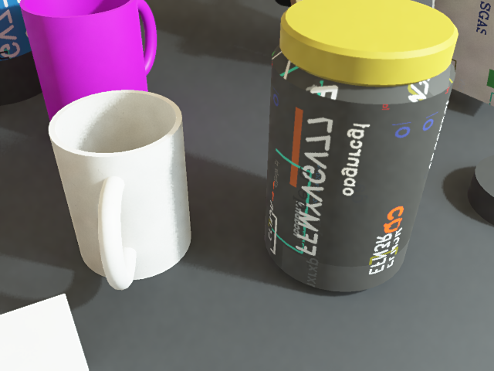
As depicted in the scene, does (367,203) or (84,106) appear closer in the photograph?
(367,203)

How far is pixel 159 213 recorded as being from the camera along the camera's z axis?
0.886 ft

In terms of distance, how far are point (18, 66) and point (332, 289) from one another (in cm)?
33.2

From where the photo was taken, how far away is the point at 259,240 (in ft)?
1.038

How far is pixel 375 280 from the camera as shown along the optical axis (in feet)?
0.906

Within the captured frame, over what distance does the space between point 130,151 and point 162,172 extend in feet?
0.074

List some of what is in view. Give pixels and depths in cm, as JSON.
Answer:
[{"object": "jar", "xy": [353, 135], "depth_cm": 21.7}]

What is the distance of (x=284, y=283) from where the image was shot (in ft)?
0.949

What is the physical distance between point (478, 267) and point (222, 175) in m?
0.178

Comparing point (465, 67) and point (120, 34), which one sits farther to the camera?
point (465, 67)

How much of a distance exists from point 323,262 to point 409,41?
0.385 feet

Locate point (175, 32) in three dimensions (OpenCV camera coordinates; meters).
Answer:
(-0.082, -0.175, 0.587)

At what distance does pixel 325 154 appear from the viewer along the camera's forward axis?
0.228 metres

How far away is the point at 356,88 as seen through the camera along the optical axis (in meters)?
0.209

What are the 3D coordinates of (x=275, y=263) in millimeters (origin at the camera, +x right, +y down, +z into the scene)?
(17, 46, 301)

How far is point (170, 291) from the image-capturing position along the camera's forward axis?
0.930ft

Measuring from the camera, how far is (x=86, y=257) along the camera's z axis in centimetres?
29.3

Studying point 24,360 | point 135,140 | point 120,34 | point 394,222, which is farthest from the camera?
point 120,34
